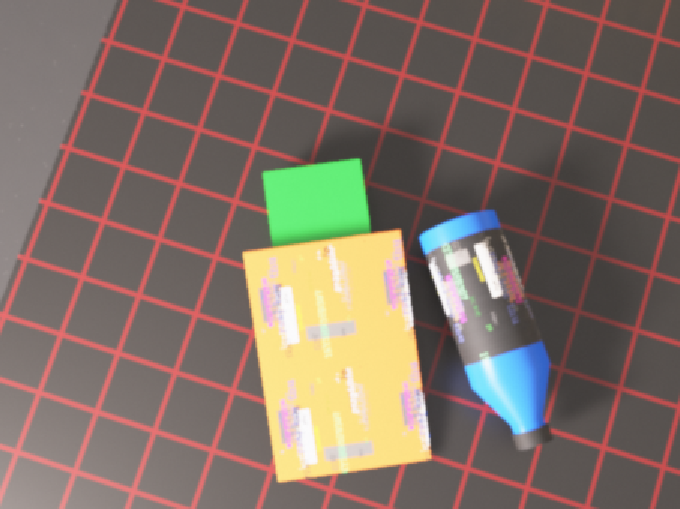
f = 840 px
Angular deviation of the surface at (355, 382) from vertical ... 77 degrees
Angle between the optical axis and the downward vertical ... 9 degrees
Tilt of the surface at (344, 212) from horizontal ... 0 degrees
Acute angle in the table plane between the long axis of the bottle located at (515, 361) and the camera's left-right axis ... 72 degrees
